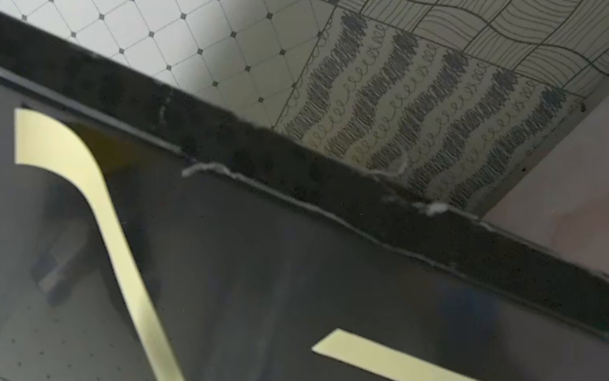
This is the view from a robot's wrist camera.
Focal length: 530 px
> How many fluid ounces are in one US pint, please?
16 fluid ounces
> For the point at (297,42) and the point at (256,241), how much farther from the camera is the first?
0.429 m behind.
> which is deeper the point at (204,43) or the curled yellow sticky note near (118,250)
The point at (204,43) is the more distant one.
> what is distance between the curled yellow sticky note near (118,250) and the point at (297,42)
0.448 m or so.
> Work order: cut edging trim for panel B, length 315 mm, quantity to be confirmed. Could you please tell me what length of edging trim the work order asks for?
The work order asks for a length of 315 mm.
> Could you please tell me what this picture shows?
It shows a glossy dark surface with a black edge running diagonally across the view, pale yellow strips on the dark part, and patterned surfaces beyond the edge.
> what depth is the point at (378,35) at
Maybe 0.540 m.
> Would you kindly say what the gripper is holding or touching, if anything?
Nothing that can be seen
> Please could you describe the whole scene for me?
A shiny, dark surface fills the lower part of the view, with a curved pale yellow strip on the left and a straighter one near the bottom. A black edge with some whitish, scuffed-looking marks crosses diagonally. Beyond it are a white area with a diamond grid, a section of hand-drawn-looking wavy patterns, and a plain pinkish area on the right.
